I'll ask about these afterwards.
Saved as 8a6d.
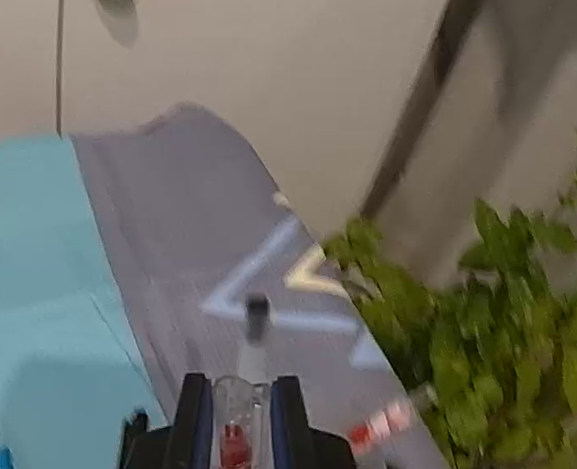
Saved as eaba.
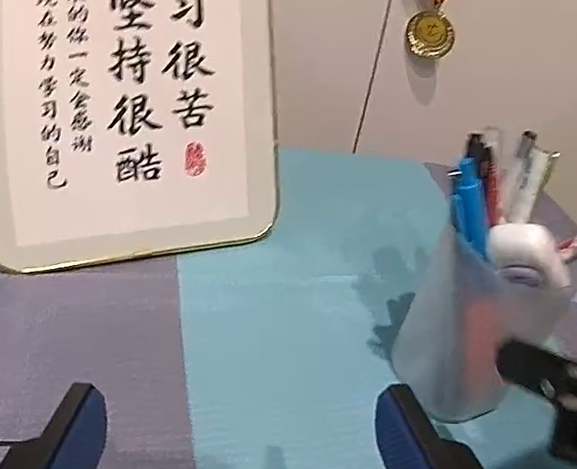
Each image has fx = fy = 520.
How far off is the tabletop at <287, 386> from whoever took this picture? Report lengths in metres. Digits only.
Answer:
0.25
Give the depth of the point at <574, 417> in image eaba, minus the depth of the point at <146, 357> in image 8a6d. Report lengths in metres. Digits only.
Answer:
-0.15
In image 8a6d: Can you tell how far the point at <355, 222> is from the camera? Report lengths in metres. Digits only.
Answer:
0.66
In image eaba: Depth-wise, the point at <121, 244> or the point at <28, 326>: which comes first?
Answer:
point at <28, 326>
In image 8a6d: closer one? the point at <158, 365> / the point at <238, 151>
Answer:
point at <158, 365>
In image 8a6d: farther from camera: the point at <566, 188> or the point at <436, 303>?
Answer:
point at <566, 188>
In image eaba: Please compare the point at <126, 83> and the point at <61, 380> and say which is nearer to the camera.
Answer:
point at <61, 380>
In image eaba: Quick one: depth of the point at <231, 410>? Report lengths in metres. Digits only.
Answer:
0.23
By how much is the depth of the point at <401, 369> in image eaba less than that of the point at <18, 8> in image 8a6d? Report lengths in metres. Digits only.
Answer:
0.20
